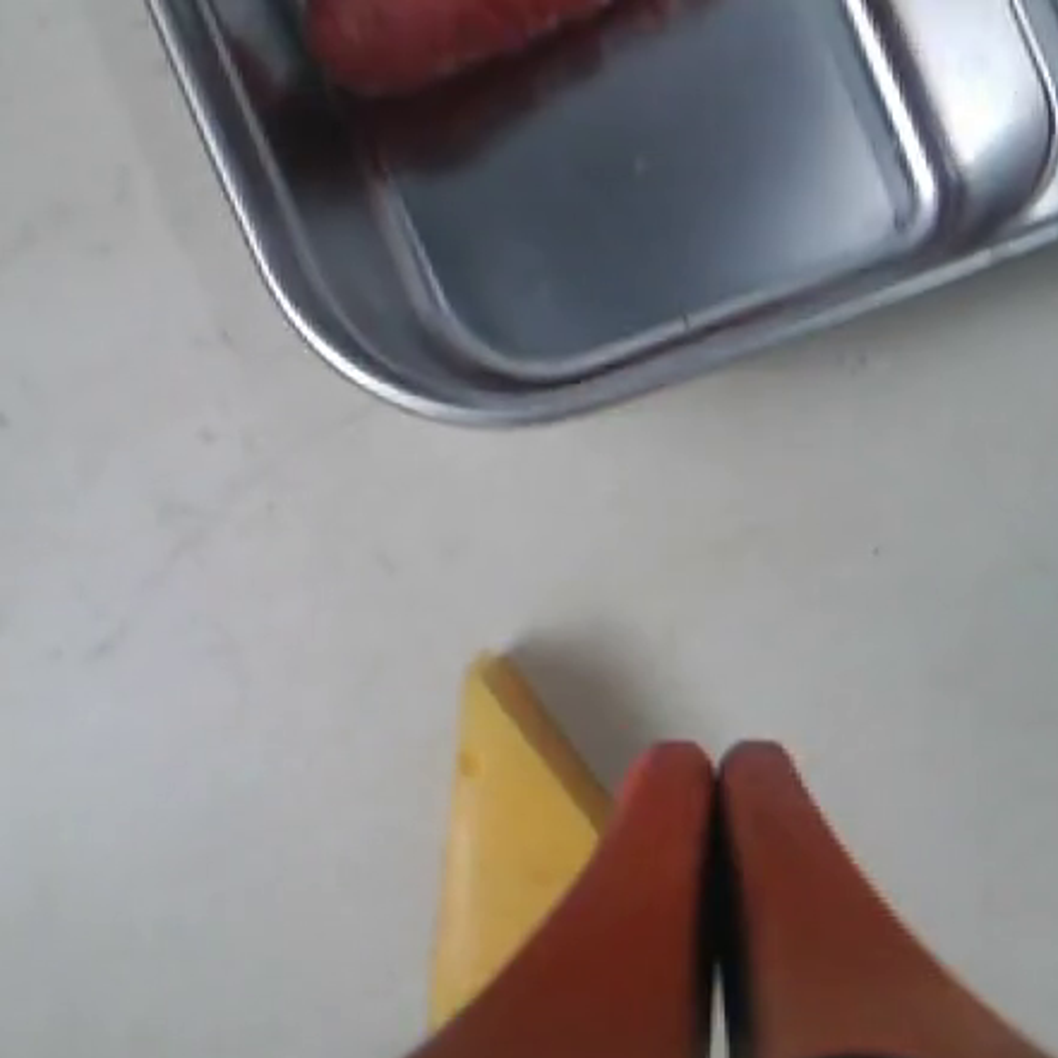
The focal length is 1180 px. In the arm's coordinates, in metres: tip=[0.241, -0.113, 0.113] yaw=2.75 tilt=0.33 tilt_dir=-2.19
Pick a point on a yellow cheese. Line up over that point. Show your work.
Yellow cheese: at (526, 804)
Going straight down, the gripper lands at: (663, 659)
Error right in the picture ≈ -0.026 m
Error up in the picture ≈ -0.024 m
Picture right, in the arm's axes = (cos(yaw), sin(yaw)) = (cos(2.75), sin(2.75)) = (-0.924, 0.382)
Picture up, in the arm's axes = (-sin(yaw), cos(yaw)) = (-0.382, -0.924)
Move = error right * picture right + error up * picture up = -0.026 * (-0.924, 0.382) + (-0.024) * (-0.382, -0.924) = (0.033, 0.012) m
Target = tip + move = (0.241, -0.113) + (0.033, 0.012) = (0.274, -0.101) m
Distance to move = sqrt(0.033^2 + 0.012^2) = 0.035 m
Lined up to begin with (within 0.02 m)? 0.035 >= 0.02, so no
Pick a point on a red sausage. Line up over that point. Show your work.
Red sausage: at (377, 46)
Going straight down, the gripper lands at: (663, 659)
Error right in the picture ≈ -0.053 m
Error up in the picture ≈ 0.115 m
Picture right, in the arm's axes = (cos(yaw), sin(yaw)) = (cos(2.75), sin(2.75)) = (-0.924, 0.382)
Picture up, in the arm's axes = (-sin(yaw), cos(yaw)) = (-0.382, -0.924)
Move = error right * picture right + error up * picture up = -0.053 * (-0.924, 0.382) + 0.115 * (-0.382, -0.924) = (0.005, -0.127) m
Target = tip + move = (0.241, -0.113) + (0.005, -0.127) = (0.246, -0.240) m
Distance to move = sqrt(0.005^2 + (-0.127)^2) = 0.127 m
Lined up to begin with (within 0.02 m)? 0.127 >= 0.02, so no
